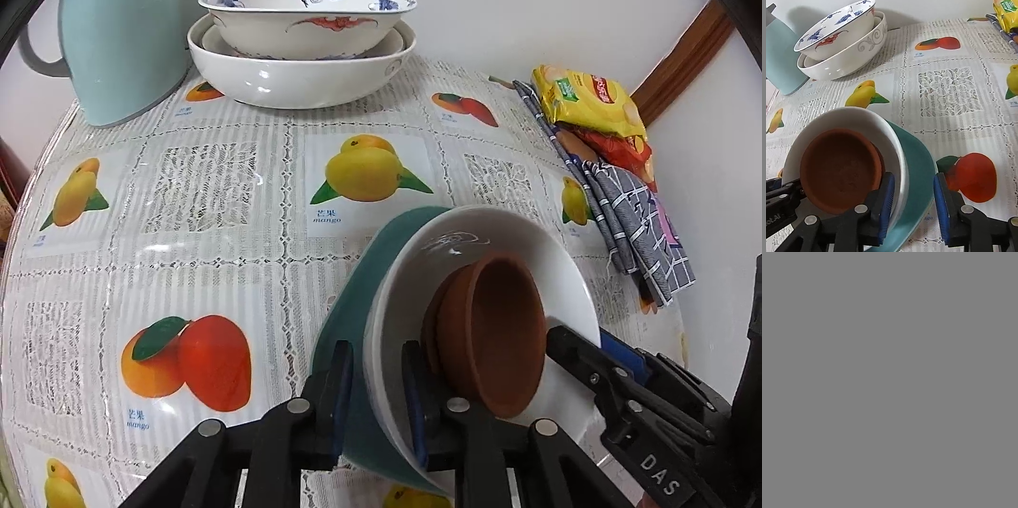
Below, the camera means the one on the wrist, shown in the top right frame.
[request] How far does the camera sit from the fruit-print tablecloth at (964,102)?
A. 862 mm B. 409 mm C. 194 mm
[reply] C
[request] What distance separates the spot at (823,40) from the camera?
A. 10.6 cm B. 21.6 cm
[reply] B
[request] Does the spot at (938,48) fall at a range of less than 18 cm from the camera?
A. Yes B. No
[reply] B
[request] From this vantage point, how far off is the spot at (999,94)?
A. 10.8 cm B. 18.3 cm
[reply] B
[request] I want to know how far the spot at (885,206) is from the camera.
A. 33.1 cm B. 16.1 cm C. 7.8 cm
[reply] C
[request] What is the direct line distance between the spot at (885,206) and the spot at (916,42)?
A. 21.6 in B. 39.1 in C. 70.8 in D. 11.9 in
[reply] D
